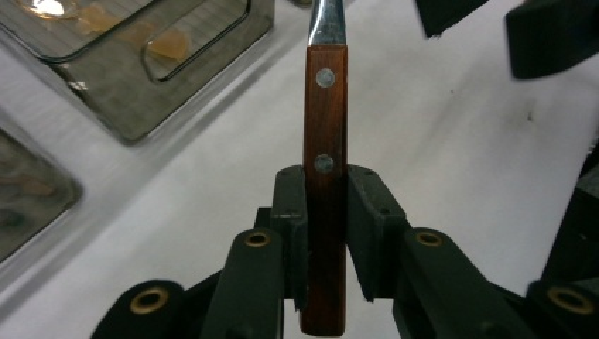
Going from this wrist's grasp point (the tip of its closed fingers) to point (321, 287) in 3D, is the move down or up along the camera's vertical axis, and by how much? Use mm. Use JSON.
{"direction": "down", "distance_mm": 28}

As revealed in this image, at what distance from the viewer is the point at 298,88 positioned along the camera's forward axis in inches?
8.87

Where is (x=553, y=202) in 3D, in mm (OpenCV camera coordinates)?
(171, 22, 205)

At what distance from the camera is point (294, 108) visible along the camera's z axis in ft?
0.71

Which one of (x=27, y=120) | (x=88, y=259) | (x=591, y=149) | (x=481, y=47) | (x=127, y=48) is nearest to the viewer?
(x=127, y=48)

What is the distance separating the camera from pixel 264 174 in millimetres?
195

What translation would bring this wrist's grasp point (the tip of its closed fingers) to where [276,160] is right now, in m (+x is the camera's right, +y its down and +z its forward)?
(-0.025, -0.014, 0.087)

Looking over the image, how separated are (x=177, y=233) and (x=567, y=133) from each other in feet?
0.94

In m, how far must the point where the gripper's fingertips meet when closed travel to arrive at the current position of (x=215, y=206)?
0.09

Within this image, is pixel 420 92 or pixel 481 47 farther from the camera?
pixel 481 47

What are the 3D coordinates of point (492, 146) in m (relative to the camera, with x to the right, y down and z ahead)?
(0.139, -0.017, 0.219)

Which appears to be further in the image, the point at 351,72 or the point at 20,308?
the point at 351,72

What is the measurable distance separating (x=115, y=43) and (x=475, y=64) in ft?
0.84

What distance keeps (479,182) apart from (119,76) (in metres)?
0.23

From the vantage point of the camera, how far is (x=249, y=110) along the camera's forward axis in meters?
0.21

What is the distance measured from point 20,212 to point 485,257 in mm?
254

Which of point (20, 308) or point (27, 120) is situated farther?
point (27, 120)

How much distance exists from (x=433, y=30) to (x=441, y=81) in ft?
0.38

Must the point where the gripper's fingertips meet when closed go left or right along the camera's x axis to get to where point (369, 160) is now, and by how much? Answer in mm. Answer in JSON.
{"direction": "right", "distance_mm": 37}

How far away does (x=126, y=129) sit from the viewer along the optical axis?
180 mm

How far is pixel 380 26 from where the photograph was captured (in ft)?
0.85

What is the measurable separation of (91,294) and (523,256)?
0.25 m

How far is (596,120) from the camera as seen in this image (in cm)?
23.8

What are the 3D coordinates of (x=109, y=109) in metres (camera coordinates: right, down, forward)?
(-0.100, -0.032, 0.161)

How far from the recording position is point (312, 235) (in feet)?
0.31

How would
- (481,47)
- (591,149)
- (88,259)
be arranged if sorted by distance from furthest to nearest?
(481,47) → (591,149) → (88,259)

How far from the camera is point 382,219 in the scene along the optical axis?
64 mm
